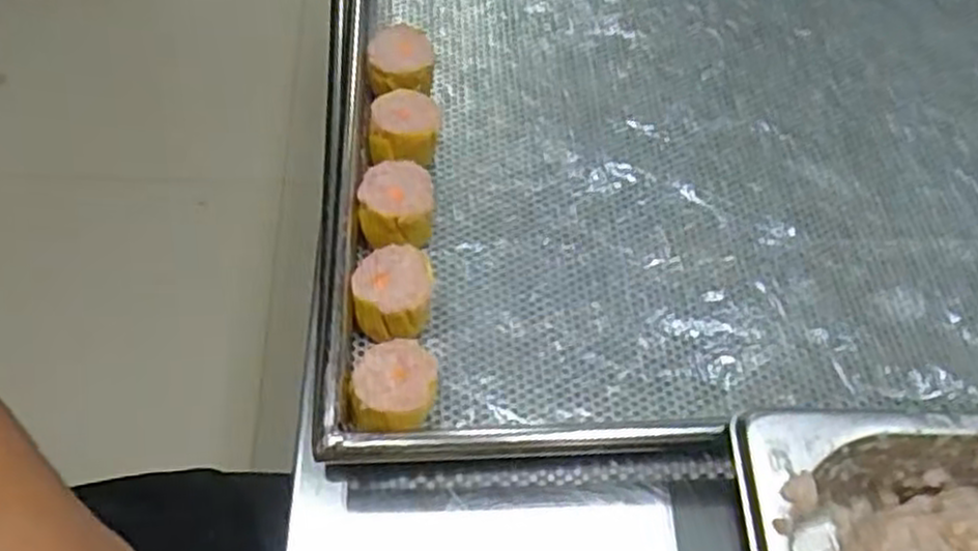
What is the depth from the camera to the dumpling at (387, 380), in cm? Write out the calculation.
Edges: (395, 338), (395, 432)
Real span parallel to the image plane ≈ 4.1 cm
Span in pixels = 432 - 338 = 94 px
Focal length ≈ 800 px
Distance = focal length × real span / span in pixels = 800 × 4.1 / 94 = 34.9 cm
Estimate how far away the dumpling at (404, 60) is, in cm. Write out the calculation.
Edges: (400, 24), (400, 88)
Real span parallel to the image plane ≈ 3.7 cm
Span in pixels = 88 - 24 = 64 px
Distance = focal length × real span / span in pixels = 800 × 3.7 / 64 = 46.2 cm
